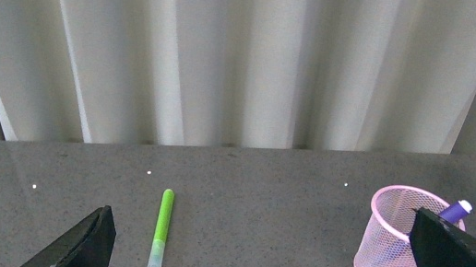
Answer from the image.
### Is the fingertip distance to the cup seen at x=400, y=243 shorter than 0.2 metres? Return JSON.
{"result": false}

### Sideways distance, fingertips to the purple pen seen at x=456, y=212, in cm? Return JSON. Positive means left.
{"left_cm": -22}

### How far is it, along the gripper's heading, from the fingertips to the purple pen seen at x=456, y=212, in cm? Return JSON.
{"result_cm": 20}

